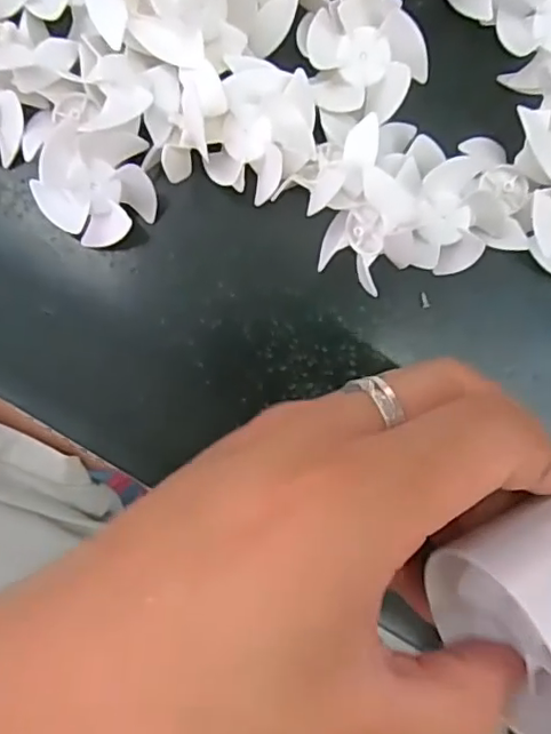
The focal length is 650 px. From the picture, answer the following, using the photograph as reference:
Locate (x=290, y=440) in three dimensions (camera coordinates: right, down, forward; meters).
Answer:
(0.003, 0.016, 0.142)

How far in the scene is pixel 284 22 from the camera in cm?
23.3

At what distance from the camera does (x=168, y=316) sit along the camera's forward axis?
25.0cm

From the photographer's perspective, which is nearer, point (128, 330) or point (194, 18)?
point (194, 18)

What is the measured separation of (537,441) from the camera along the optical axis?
0.142 metres

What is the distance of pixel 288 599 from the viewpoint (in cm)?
12.4

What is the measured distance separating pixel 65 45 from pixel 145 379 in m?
0.120

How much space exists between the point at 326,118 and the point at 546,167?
78 millimetres

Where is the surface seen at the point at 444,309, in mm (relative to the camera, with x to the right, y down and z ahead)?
(65, -22, 248)

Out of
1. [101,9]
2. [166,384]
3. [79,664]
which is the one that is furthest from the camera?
[166,384]

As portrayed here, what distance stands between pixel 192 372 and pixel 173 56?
10.8cm

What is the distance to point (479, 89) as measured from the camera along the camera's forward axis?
245 mm

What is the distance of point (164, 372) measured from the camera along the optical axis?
248mm

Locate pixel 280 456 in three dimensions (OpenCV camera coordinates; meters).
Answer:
(0.001, 0.019, 0.138)

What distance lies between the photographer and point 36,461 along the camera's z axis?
0.362 metres

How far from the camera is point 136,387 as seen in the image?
247 millimetres

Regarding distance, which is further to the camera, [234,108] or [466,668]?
[234,108]

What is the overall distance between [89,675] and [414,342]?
0.167 metres

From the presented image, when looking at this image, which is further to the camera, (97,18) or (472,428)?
(97,18)

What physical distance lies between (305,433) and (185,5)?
151 mm

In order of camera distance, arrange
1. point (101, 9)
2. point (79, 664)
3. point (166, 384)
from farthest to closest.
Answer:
point (166, 384), point (101, 9), point (79, 664)

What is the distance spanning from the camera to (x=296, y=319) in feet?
0.817

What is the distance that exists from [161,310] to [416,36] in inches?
5.14
